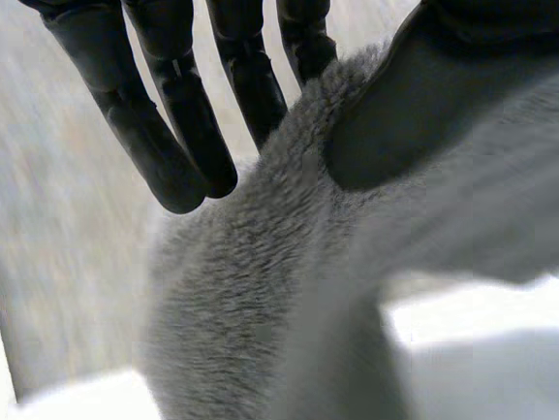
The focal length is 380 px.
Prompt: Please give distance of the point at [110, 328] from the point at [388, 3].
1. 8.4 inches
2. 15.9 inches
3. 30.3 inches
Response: 3

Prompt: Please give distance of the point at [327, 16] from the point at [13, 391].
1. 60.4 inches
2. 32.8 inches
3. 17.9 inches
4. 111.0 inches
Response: 2

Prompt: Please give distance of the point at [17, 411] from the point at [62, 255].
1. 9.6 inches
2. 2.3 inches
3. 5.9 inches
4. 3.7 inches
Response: 1

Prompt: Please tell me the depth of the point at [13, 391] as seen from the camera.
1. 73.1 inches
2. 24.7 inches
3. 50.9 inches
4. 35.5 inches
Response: 2

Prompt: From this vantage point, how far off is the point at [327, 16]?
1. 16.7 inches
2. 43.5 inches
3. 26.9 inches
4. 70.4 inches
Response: 3

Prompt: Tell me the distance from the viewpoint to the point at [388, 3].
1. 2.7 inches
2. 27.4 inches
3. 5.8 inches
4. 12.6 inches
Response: 2

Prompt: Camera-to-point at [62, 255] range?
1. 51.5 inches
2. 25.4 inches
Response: 2

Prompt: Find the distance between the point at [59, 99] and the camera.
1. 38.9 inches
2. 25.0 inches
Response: 2

